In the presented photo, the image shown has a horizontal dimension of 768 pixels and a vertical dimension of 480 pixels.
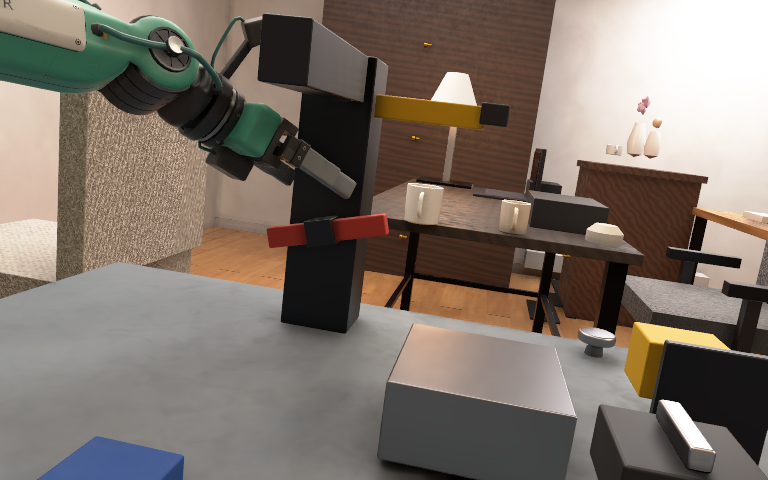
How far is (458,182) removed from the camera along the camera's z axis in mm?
3142

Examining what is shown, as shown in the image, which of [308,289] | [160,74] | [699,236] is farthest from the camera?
[699,236]

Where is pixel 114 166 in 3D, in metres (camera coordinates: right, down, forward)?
(-0.554, -0.151, 1.226)

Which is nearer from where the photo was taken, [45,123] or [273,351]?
[273,351]

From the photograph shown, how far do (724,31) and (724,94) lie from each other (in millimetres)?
433

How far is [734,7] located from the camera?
4158mm

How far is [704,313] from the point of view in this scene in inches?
74.57

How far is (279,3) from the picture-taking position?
4.717m

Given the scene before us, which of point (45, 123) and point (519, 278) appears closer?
point (45, 123)

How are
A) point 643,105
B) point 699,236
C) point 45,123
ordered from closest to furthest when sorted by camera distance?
1. point 45,123
2. point 699,236
3. point 643,105

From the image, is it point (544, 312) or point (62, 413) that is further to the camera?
point (544, 312)

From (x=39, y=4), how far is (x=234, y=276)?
10.752 ft

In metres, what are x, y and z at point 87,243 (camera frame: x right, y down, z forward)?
(-0.585, 0.007, 1.178)

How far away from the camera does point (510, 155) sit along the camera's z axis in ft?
12.749

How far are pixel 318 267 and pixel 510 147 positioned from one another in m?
3.381

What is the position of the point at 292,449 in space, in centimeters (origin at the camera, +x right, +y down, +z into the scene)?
(-6.7, 15.3, 43.4)

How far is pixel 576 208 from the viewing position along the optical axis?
179.1cm

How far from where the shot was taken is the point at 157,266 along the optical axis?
1509 mm

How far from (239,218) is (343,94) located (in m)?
4.660

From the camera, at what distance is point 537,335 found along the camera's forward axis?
30.36 inches

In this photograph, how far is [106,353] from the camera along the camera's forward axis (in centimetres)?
55.8

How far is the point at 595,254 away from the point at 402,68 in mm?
2661

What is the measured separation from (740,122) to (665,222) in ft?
4.731
